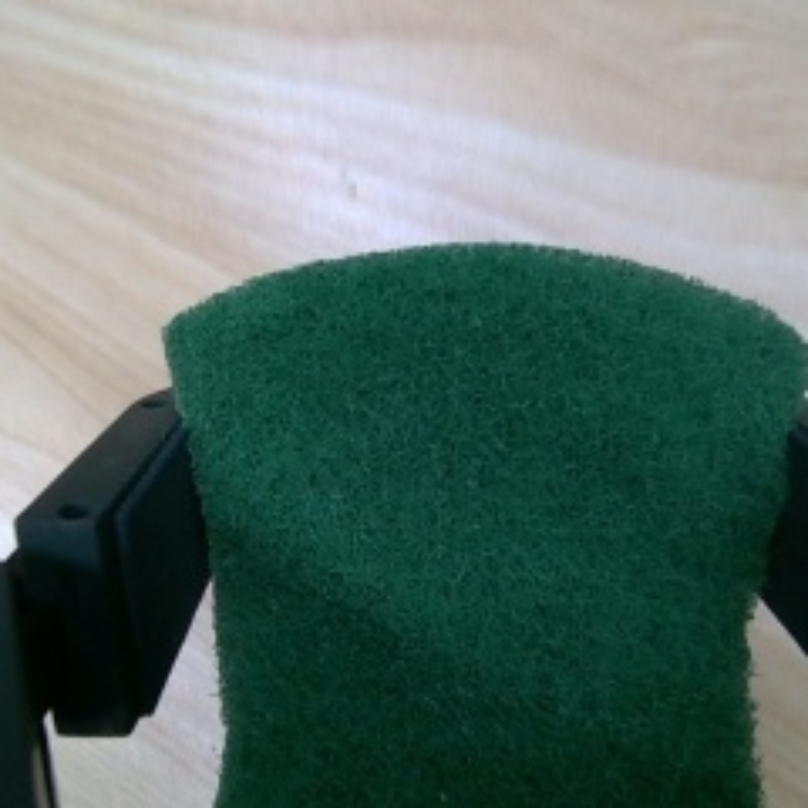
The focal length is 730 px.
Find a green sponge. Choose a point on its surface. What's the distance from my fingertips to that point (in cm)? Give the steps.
Where the fingertips would meet: pixel (470, 446), depth ≈ 11.2 cm
Green sponge: pixel (489, 415), depth ≈ 8.1 cm
Forward = object depth − fingertip depth = 8.1 − 11.2 = -3.1 cm
Right of the fingertips ≈ 0.0 cm
Down from the fingertips ≈ -0.5 cm
Straight-line distance = √(forward² + right² + down²) = √((-3.1)² + 0.0² + (-0.5)²) = 3.1 cm
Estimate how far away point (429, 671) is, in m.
0.08
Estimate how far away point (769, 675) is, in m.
0.14
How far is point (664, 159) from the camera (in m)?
0.17
